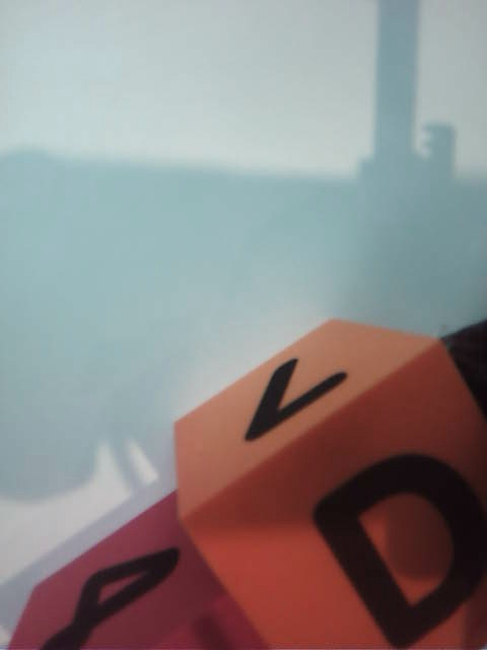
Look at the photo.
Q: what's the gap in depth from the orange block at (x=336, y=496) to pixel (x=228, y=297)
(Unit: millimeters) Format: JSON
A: {"estimate_mm": 49}
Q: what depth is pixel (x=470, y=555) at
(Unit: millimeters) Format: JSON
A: {"estimate_mm": 75}
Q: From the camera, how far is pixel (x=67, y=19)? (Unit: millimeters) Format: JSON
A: {"estimate_mm": 110}
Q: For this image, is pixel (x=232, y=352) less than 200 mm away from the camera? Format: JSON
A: {"estimate": true}
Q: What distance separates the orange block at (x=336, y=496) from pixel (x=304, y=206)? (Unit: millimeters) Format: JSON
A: {"estimate_mm": 77}
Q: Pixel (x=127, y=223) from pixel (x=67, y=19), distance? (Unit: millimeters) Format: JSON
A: {"estimate_mm": 50}
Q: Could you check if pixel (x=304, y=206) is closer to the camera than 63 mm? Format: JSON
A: {"estimate": false}
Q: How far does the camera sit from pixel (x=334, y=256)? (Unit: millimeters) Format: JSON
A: {"estimate_mm": 125}
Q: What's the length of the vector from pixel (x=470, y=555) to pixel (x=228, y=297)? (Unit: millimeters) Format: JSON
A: {"estimate_mm": 75}
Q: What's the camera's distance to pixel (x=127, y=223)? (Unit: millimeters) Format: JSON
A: {"estimate_mm": 115}
